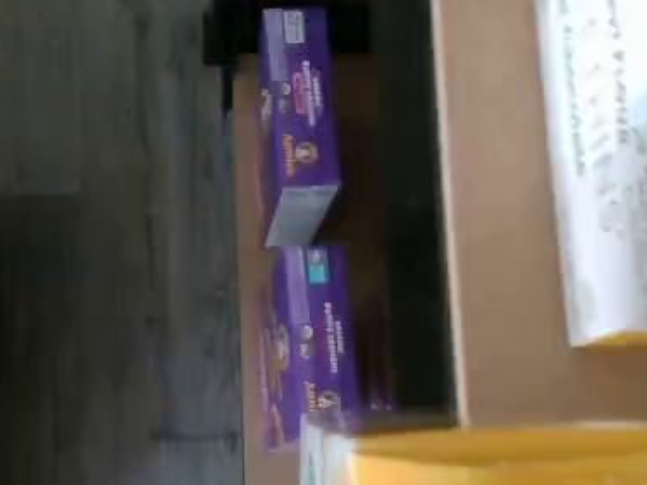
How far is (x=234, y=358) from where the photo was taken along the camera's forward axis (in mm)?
1020

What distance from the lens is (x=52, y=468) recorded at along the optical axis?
964mm

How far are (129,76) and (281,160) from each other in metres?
0.369

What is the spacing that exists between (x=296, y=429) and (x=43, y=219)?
0.421 m

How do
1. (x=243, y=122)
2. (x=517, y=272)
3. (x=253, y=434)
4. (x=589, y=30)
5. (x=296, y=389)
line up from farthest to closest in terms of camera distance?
(x=243, y=122) > (x=253, y=434) > (x=296, y=389) > (x=517, y=272) > (x=589, y=30)

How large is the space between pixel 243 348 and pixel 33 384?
0.210m

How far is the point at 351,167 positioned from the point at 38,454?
1.338ft

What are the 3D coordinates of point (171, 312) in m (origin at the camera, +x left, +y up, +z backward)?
(0.152, -0.069, -1.022)

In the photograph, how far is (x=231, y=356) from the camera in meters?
1.020

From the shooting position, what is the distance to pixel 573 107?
275 millimetres

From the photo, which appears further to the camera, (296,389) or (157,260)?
(157,260)

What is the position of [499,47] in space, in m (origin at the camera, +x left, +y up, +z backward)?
(-0.050, 0.055, -0.301)

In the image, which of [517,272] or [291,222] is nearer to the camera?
[517,272]

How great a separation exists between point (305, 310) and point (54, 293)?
1.201ft

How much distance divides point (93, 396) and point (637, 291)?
812 mm

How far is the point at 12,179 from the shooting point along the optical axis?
40.61 inches

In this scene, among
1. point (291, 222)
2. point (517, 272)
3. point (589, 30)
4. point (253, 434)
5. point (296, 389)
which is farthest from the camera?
point (253, 434)

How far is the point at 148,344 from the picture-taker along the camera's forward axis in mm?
1010

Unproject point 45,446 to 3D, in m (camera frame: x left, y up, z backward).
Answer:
(0.265, -0.194, -0.968)

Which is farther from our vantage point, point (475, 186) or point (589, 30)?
point (475, 186)

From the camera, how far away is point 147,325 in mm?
1015

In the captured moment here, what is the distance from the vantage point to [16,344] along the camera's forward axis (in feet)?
3.243

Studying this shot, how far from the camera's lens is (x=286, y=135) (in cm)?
77.5
